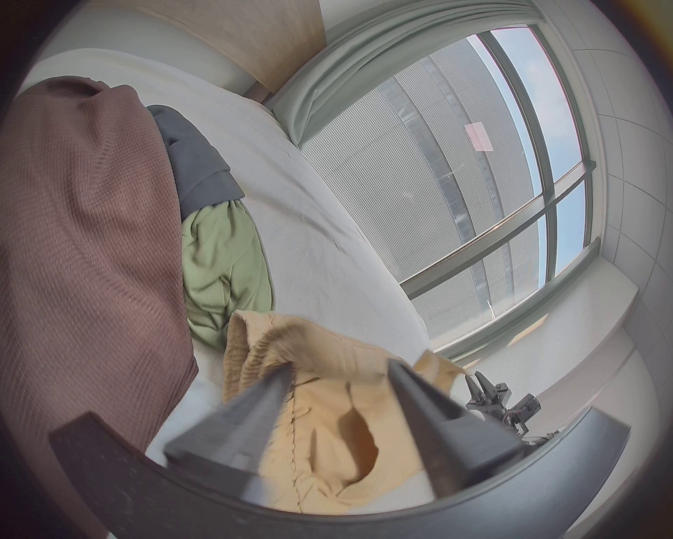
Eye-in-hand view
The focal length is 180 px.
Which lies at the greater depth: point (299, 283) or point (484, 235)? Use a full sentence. Of point (299, 283) and point (484, 235), the one with the larger depth is point (484, 235).
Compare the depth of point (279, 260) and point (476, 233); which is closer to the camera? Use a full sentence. Between point (476, 233) and point (279, 260), the nearer to the camera turns out to be point (279, 260).
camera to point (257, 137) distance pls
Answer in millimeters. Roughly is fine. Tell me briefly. The picture puts point (257, 137) at a depth of 392 mm.
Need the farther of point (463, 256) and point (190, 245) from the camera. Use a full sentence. In this photo, of point (463, 256) and point (190, 245), the more distant one is point (463, 256).
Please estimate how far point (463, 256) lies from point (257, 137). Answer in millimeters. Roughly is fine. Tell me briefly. The distance separating point (463, 256) and point (257, 137) is roughly 1420 mm.
